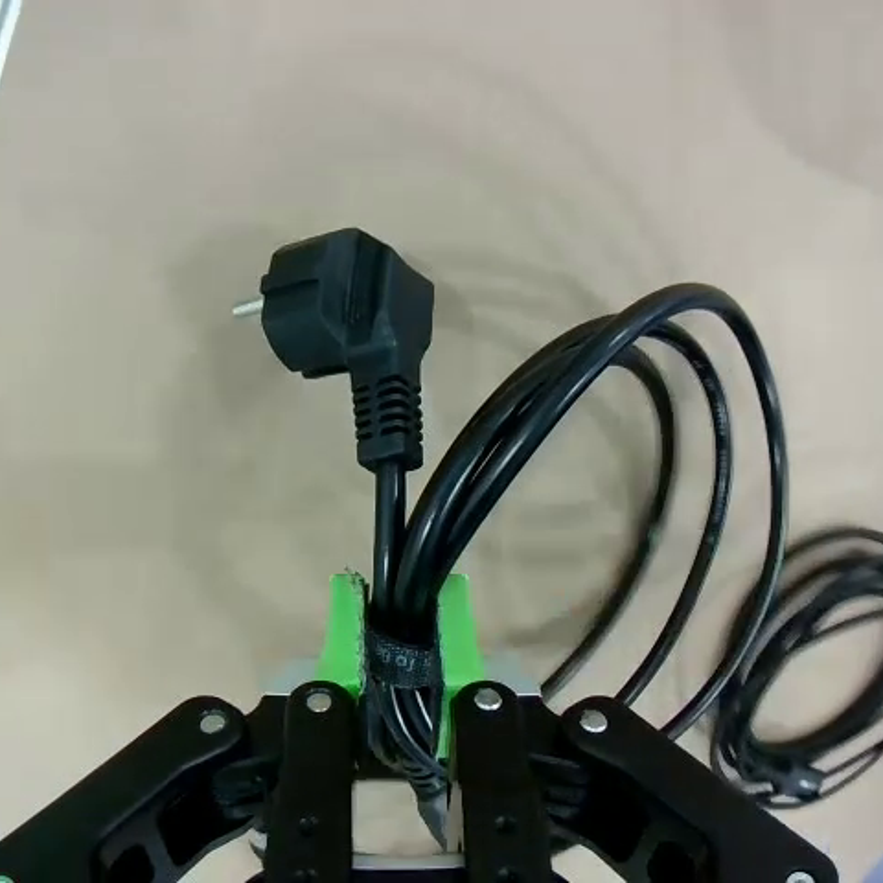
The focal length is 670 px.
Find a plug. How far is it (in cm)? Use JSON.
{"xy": [346, 308], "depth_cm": 14.8}
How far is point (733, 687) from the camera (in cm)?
24.6
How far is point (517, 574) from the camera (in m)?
0.237
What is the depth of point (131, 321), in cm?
20.7
